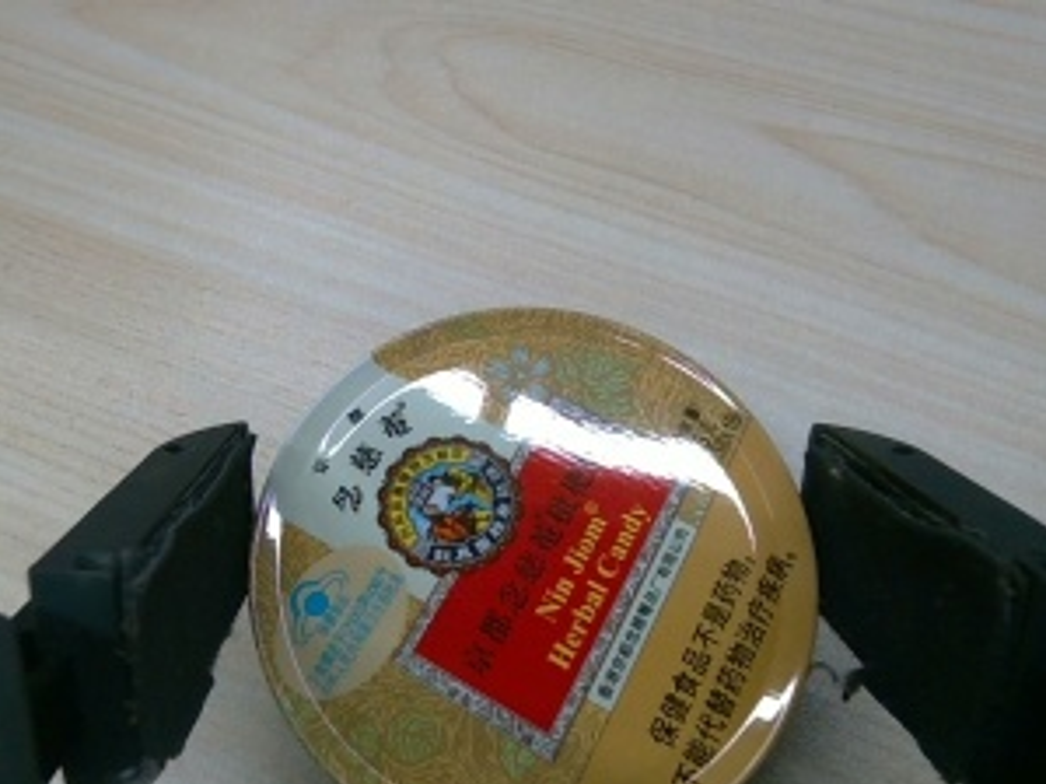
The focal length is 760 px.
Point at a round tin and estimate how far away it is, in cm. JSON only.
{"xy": [536, 610], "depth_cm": 9.0}
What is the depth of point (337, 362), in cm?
13.4
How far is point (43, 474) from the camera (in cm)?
12.7
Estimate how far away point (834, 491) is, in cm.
8.4
